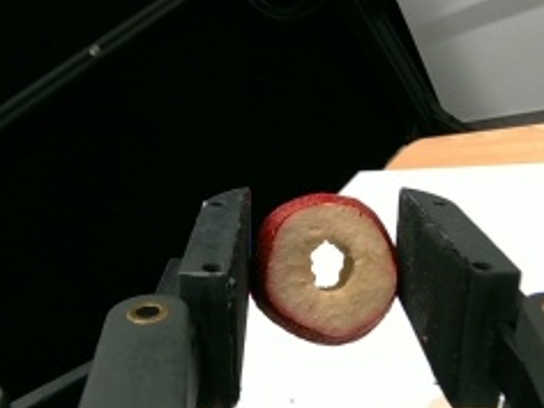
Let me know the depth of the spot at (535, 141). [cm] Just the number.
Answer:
50.3
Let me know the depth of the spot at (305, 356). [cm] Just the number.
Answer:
41.9
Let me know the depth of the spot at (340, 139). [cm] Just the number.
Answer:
162.6
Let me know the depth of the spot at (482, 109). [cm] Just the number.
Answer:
178.3
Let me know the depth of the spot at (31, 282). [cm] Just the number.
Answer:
123.0
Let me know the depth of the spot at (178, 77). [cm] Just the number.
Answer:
137.7
